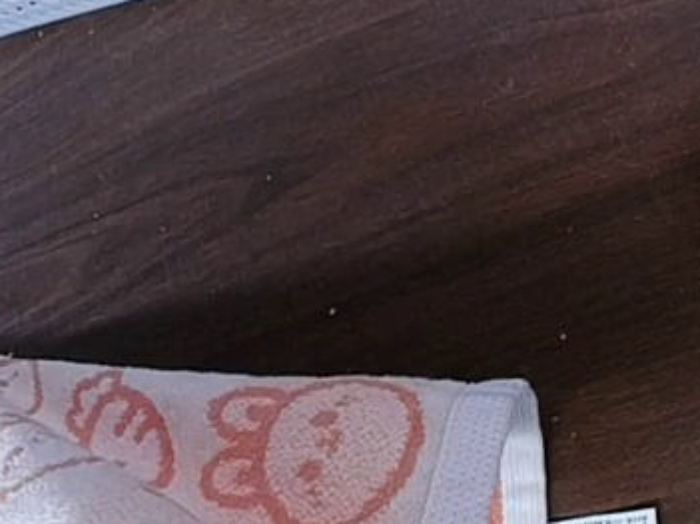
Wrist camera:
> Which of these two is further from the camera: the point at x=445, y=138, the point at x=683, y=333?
the point at x=445, y=138
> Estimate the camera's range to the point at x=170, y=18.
27.3cm
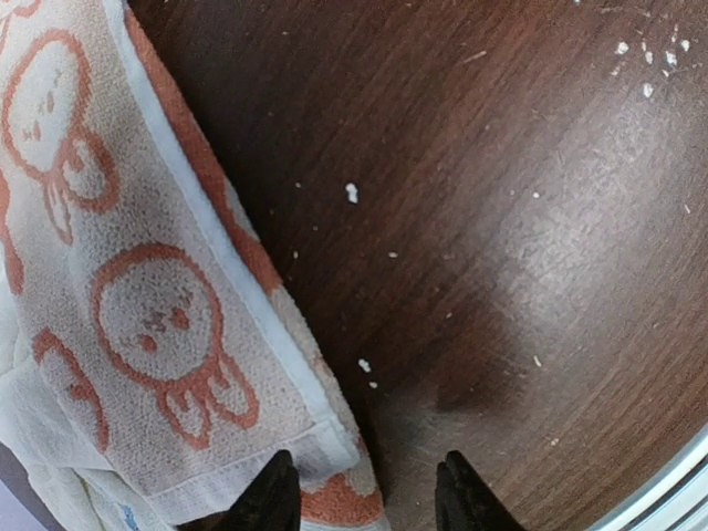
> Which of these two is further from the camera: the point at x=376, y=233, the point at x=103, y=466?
the point at x=103, y=466
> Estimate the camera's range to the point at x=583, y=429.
10.2cm
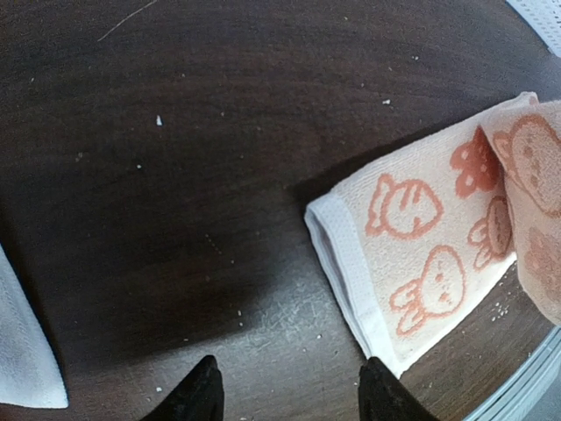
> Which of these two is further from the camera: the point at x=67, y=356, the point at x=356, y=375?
the point at x=356, y=375
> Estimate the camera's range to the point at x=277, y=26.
13.0cm
